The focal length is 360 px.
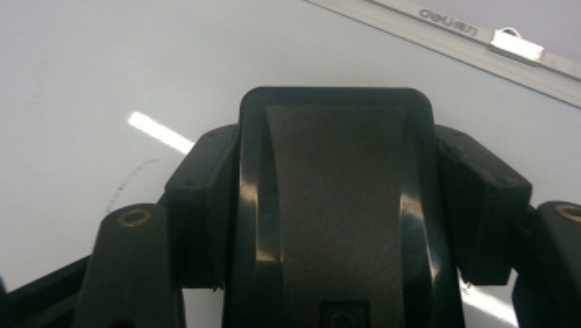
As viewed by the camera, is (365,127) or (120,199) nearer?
(365,127)

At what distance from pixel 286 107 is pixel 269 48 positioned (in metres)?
0.06

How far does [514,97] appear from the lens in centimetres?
12.6

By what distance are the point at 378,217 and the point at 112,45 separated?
0.12m

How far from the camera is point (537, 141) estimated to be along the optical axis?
12.0 centimetres

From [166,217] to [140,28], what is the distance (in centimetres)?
10.1

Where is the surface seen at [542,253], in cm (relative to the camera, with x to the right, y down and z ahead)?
(4.5, 1.6, 6.2)

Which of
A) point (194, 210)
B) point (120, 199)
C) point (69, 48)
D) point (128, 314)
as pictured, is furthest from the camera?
point (69, 48)

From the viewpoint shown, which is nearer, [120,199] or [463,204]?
[463,204]

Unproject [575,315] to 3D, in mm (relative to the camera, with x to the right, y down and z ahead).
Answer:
(42, 22, 51)

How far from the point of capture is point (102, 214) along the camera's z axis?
0.11m

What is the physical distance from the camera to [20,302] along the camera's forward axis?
62 millimetres

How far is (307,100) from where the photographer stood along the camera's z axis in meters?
0.09

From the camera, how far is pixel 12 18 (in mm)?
143

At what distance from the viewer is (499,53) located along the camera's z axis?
131 mm

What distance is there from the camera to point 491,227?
0.07 metres

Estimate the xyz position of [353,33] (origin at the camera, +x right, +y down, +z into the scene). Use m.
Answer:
(0.025, -0.051, 0.137)

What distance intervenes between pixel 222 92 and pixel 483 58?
0.324 feet

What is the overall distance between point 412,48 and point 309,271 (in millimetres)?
101

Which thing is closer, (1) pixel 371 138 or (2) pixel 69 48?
(1) pixel 371 138

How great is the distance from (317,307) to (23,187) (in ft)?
0.34

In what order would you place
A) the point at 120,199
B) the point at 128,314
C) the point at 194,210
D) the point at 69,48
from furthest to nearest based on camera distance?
the point at 69,48, the point at 120,199, the point at 194,210, the point at 128,314

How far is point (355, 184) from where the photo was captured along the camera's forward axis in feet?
0.26
